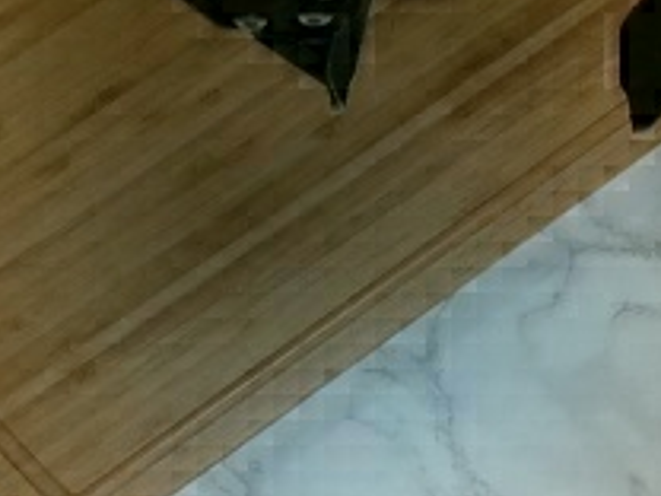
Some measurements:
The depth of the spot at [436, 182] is 45 centimetres.
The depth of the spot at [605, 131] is 46 centimetres.
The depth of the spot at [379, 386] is 45 centimetres.
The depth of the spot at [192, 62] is 46 centimetres.
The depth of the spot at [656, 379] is 46 centimetres.
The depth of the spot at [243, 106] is 46 centimetres.
